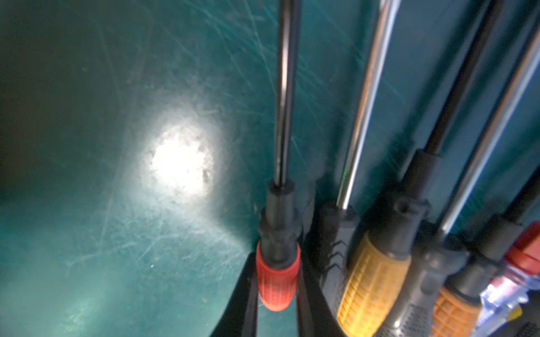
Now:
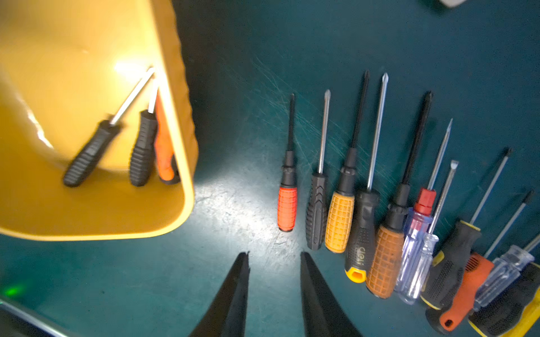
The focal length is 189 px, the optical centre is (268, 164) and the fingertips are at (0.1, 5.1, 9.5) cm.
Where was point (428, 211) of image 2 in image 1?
[536, 268]
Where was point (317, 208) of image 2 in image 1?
[332, 278]
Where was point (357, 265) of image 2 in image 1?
out of view
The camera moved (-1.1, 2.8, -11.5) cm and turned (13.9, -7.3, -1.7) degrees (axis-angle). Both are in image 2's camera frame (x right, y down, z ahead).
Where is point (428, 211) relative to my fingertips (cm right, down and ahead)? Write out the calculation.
In image 1: (536, 268)
Lens distortion: small
Without the rotation = (536, 268) rotated by (-13.9, 7.3, 1.7) degrees = (706, 396)
Disparity in x = 706 − 428 = 278 px
Pixels from centre = 706 − 268 = 438 px
Depth = (focal length × move right − pixels from centre × move ahead) ÷ disparity = (189 × (-1.1) − 438 × (-11.5)) ÷ 278 = (-207.9 − (-5037)) ÷ 278 = 4829.1 ÷ 278 = 17.4 cm
Right of the camera ≈ 14.7 cm
Down from the camera ≈ 4.1 cm
From the fingertips = (right, down, depth) − fingertips = (14.7, 4.1, 17.4) − (0.1, 5.1, 9.5) = (14.6, -1.0, 7.9) cm
Between the fingers? no
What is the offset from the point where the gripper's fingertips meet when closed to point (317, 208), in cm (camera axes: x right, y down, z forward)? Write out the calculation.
In image 1: (332, 278)
Lens distortion: small
Without the rotation = (332, 278) rotated by (-13.9, 7.3, 1.7) degrees = (373, 367)
Disparity in y = 367 − 208 = 159 px
Pixels from centre = 367 − 164 = 203 px
Depth = (focal length × move down − pixels from centre × move ahead) ÷ disparity = (189 × 2.8 − 203 × (-11.5)) ÷ 159 = (529.2 − (-2334.5)) ÷ 159 = 2863.7 ÷ 159 = 18.0 cm
Right of the camera ≈ 4.7 cm
Down from the camera ≈ 3.9 cm
From the fingertips = (right, down, depth) − fingertips = (4.7, 3.9, 18.0) − (0.1, 5.1, 9.5) = (4.6, -1.2, 8.5) cm
Between the fingers? no
